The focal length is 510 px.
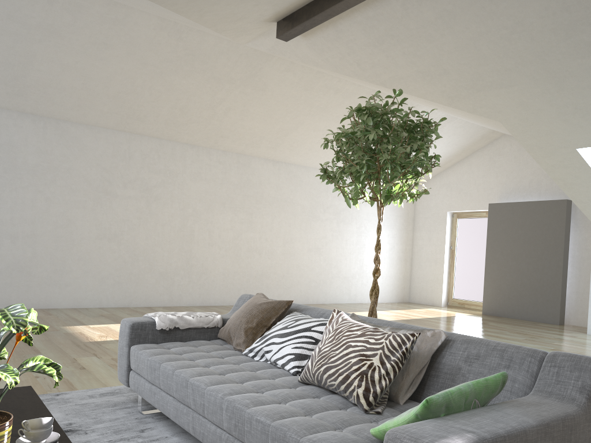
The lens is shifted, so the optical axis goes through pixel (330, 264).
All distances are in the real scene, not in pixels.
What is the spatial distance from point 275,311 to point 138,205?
6.03 meters

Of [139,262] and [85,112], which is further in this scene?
[139,262]

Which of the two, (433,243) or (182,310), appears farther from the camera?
(433,243)

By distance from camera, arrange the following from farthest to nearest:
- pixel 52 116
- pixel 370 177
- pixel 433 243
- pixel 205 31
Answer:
pixel 433 243 → pixel 52 116 → pixel 205 31 → pixel 370 177

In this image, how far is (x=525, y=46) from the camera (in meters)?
5.01

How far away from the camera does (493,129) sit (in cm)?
985

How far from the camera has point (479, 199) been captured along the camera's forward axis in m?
10.9

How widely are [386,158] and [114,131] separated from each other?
6.47 meters

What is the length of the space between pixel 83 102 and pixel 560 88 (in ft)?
20.3

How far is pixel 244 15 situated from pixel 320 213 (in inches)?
216

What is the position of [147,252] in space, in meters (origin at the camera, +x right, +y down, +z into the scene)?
(-3.00, -0.18, 8.36)

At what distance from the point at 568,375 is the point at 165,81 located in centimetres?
682

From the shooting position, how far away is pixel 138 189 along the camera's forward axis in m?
8.23

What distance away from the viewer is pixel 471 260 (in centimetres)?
1123

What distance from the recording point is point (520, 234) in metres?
9.75

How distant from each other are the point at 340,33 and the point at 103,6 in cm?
267

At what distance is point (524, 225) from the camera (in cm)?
970

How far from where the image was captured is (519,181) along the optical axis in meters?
10.2

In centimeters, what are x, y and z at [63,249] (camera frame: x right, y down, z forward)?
(-396, -21, 759)

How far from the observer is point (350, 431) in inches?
68.2

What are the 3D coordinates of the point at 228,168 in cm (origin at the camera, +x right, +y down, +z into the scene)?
(-184, -171, 919)

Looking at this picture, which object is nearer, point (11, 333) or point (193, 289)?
point (11, 333)

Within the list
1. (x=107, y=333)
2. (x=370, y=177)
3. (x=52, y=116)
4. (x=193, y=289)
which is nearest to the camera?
(x=370, y=177)
